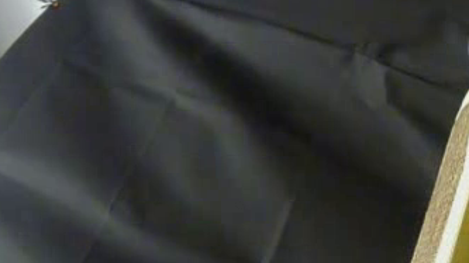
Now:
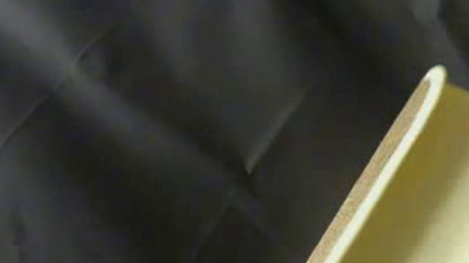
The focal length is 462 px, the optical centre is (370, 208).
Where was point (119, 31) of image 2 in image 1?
[133, 177]
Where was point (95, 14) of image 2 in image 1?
[110, 167]
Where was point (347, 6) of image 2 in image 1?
[310, 114]
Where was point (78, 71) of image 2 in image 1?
[110, 214]
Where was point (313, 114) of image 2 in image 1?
[306, 212]
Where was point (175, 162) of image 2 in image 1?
out of view
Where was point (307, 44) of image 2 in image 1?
[285, 155]
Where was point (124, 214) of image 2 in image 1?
out of view
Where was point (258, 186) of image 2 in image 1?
out of view
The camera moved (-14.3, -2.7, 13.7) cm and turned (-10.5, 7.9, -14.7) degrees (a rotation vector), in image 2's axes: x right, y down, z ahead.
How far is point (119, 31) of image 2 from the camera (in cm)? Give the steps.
Same point in image 1: (133, 177)
Lens distortion: too large to triangulate
Estimated depth ≈ 66.5 cm
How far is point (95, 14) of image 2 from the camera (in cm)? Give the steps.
Same point in image 1: (110, 167)
Lens distortion: too large to triangulate
Estimated depth ≈ 64.2 cm
